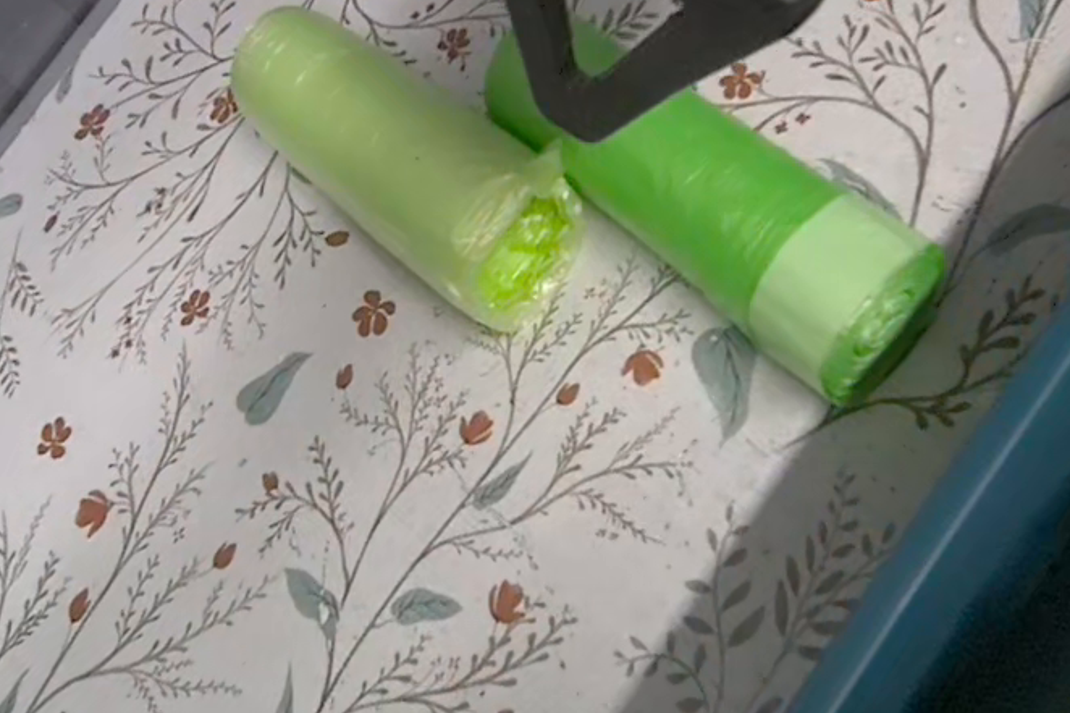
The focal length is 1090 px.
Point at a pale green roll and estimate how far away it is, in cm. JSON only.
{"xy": [466, 204], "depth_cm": 32.0}
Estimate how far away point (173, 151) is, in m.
0.462
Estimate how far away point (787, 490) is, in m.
0.293
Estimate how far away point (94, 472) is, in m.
0.408
